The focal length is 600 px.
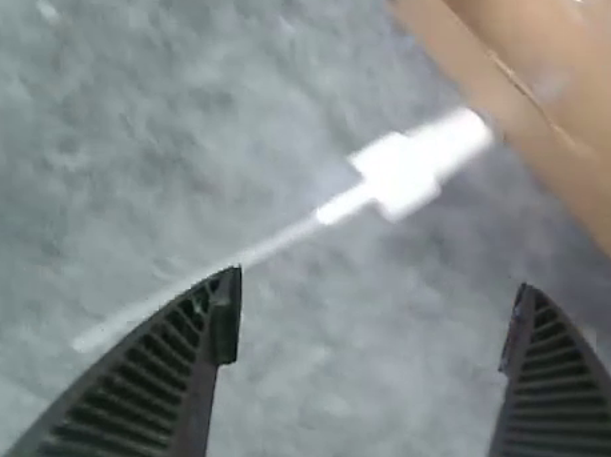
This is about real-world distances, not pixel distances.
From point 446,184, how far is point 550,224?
0.120ft

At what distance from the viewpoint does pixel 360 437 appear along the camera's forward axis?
20.7 cm

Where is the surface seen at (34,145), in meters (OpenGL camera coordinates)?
(-0.085, 0.026, -0.190)

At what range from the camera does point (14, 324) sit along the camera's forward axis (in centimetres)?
20.0

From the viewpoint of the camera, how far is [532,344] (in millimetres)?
107

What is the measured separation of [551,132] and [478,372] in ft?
0.279

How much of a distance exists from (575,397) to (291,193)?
0.116 meters

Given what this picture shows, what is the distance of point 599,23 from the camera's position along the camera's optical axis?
0.186m

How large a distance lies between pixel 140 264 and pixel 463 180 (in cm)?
10.8

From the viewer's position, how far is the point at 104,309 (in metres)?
0.198

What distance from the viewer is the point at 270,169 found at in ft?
0.630

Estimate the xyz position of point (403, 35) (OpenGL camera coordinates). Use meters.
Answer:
(0.031, 0.061, -0.186)

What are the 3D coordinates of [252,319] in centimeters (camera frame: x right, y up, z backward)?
(-1.7, -3.0, -20.0)

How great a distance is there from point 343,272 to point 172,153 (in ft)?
0.220

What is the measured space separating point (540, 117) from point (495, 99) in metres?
0.018

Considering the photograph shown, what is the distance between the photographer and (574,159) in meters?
0.163

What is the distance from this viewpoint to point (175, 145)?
19.0 centimetres

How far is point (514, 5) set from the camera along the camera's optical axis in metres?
0.186
